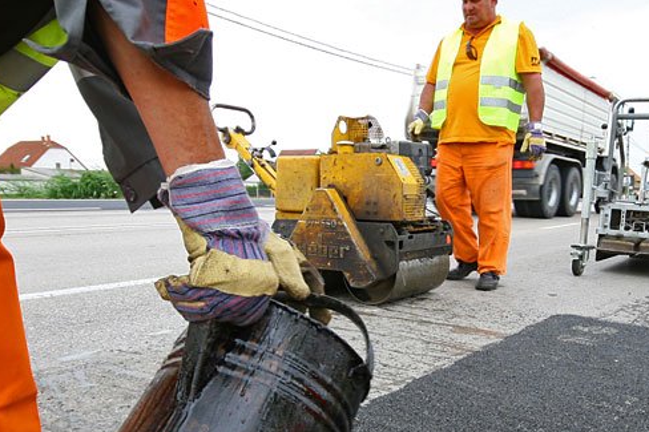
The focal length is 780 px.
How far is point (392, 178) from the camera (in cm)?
367.2
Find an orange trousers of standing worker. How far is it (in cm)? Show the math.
Position in the image: (482, 194)
Endpoints: (470, 144), (487, 271)
Size in pixels = √((487 − 470)² + (271 − 144)²) = 128 px
Actual size ≈ 71.1 cm
Depth = focal length × actual size ÷ size in pixels = 780 × 71.1 ÷ 128 = 433.3 cm
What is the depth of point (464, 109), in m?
4.249
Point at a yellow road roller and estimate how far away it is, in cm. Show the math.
Position in the image: (355, 209)
Endpoints: (217, 105), (443, 275)
Size in pixels = √((443 − 217)² + (275 − 105)²) = 283 px
Actual size ≈ 136.3 cm
Depth = focal length × actual size ÷ size in pixels = 780 × 136.3 ÷ 283 = 375.7 cm
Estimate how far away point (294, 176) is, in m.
3.922
